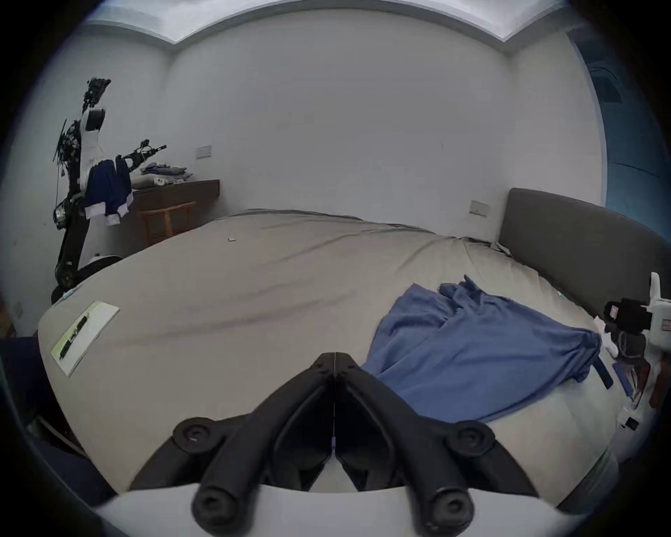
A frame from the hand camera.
### Estimate how far from the lens the spot at (x=238, y=132) is.
(1) 1.141 meters (2) 0.784 meters
(1) 1.141 meters

### For the spot at (x=427, y=407) and the spot at (x=305, y=134), which is farther from the camera?
(1) the spot at (x=305, y=134) (2) the spot at (x=427, y=407)
(1) the spot at (x=305, y=134)

### Compute the depth of the spot at (x=277, y=164) in camera coordinates.
(1) 0.769 meters (2) 1.236 meters
(2) 1.236 meters

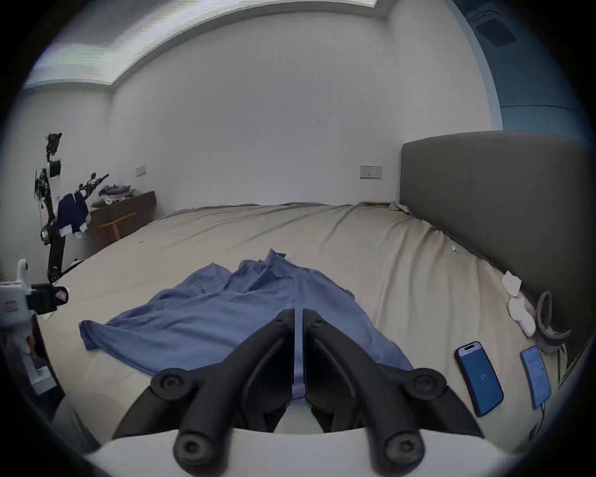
### Estimate how far from the lens the spot at (x=297, y=216) is.
(1) 0.983 meters (2) 2.141 meters (3) 1.451 meters (4) 3.160 meters
(1) 0.983 meters

### For the spot at (x=408, y=347) and the spot at (x=354, y=297), which is farther from the camera?
(1) the spot at (x=408, y=347) (2) the spot at (x=354, y=297)
(2) the spot at (x=354, y=297)

### Compute the depth of the spot at (x=246, y=247) in camera coordinates.
(1) 1.167 meters (2) 0.631 meters
(2) 0.631 meters

